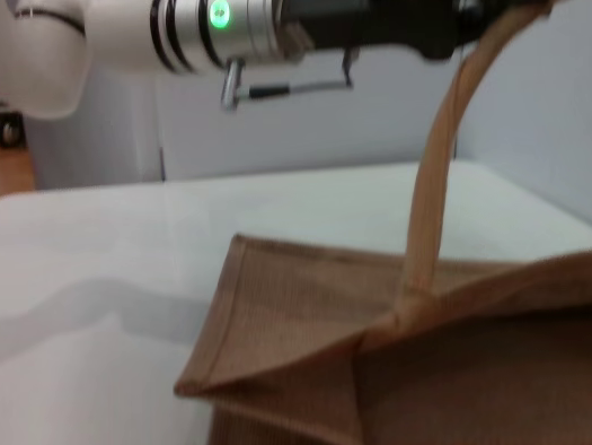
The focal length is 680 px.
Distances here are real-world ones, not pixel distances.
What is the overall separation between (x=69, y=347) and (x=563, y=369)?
0.33m

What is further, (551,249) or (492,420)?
(551,249)

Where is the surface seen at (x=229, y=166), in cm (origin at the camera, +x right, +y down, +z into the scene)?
(-8.6, -7.3, 89.0)

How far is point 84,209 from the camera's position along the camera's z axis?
2.458ft

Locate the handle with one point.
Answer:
(452, 118)

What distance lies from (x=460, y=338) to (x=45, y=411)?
0.883ft

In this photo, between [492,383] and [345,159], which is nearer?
[492,383]

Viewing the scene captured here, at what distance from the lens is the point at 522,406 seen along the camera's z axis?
0.40 metres

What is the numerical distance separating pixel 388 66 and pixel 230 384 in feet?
2.00

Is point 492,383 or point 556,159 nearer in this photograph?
point 492,383

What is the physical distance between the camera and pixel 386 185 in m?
0.81

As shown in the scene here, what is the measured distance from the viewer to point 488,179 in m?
0.83

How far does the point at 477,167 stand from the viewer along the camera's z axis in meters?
0.87

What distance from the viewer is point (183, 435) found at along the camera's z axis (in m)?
0.39

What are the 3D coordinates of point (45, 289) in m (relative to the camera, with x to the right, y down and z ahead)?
(-0.203, 0.055, 0.568)

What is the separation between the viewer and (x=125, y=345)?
1.587ft

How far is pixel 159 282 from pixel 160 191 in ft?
0.81

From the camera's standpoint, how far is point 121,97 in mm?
848
